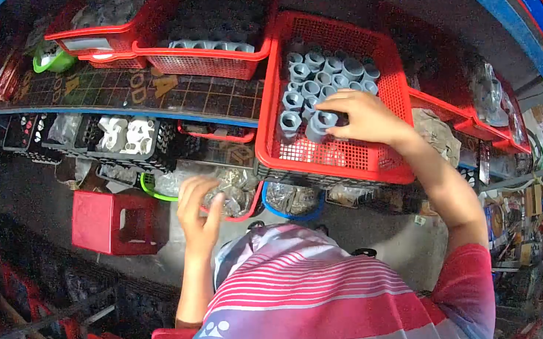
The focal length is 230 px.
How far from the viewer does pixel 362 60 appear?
16.41 inches

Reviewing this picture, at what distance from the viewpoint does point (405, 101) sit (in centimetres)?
36.6

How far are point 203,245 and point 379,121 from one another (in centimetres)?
29.2

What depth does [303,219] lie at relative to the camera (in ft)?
4.047

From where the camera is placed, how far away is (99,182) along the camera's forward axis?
1.138 m

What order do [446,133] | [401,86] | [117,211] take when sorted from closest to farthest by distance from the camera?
[401,86], [446,133], [117,211]

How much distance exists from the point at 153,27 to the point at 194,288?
0.531 meters

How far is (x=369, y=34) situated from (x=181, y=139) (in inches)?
28.14

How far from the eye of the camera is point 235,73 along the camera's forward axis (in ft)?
1.456

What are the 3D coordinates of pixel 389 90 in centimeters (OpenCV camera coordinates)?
(24.4, -16.5, 40.6)

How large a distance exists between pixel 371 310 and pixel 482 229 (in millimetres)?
251

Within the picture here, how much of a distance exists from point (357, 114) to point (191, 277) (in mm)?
342

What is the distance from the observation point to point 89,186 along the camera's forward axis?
104.9 centimetres

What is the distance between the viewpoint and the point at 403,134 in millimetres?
272

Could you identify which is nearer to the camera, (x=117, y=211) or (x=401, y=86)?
(x=401, y=86)

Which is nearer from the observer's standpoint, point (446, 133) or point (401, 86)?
point (401, 86)

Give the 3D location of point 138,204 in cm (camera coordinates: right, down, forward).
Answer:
(-70.8, 18.5, 105.3)

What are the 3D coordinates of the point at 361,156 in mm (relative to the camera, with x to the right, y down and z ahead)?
(186, -28, 447)

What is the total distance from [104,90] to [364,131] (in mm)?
588

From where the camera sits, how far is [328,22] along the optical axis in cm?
40.9

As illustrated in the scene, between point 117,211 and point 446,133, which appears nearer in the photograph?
point 446,133

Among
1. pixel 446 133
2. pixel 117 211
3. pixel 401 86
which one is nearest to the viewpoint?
pixel 401 86

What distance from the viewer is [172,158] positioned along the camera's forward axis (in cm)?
78.9
